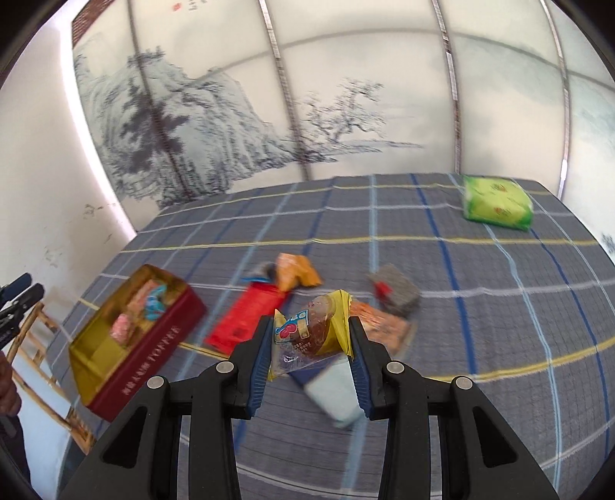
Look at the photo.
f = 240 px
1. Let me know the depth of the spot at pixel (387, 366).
7.3 cm
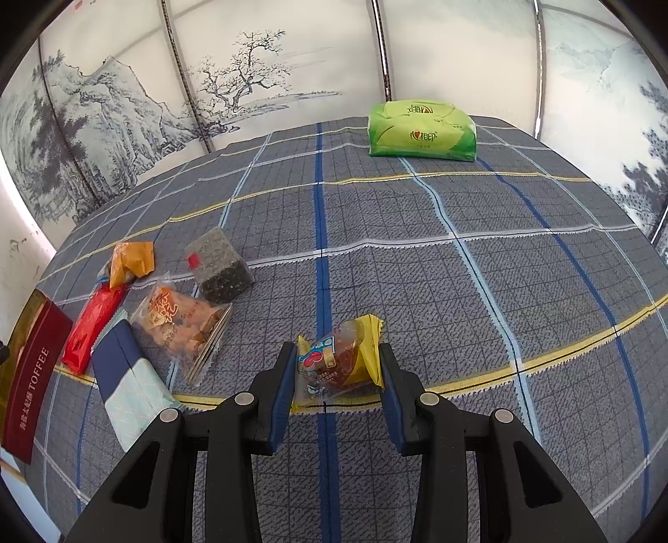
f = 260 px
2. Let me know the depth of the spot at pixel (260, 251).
20.4 cm
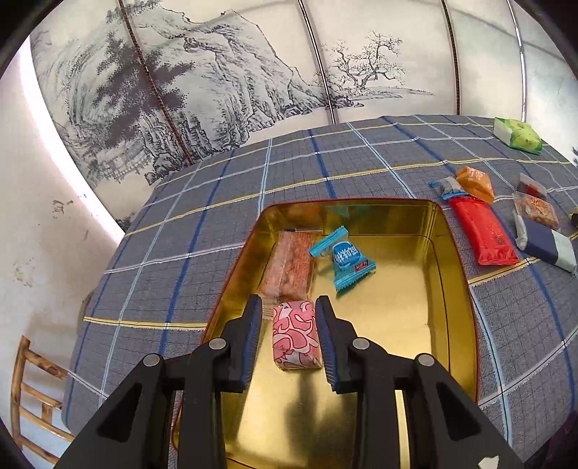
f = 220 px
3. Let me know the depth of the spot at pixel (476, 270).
16.1 cm
